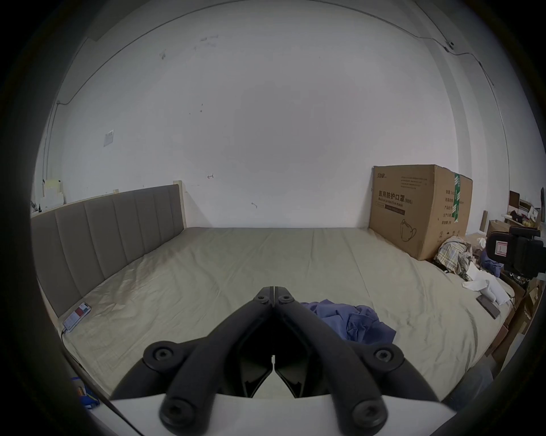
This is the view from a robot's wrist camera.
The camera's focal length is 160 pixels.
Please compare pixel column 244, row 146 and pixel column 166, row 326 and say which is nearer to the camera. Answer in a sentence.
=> Of pixel column 244, row 146 and pixel column 166, row 326, nearest the camera position is pixel column 166, row 326.
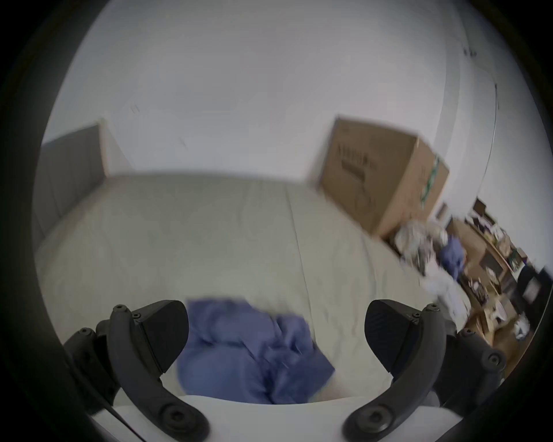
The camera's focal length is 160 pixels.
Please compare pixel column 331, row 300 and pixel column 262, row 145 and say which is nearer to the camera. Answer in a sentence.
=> Of pixel column 331, row 300 and pixel column 262, row 145, nearest the camera position is pixel column 331, row 300.
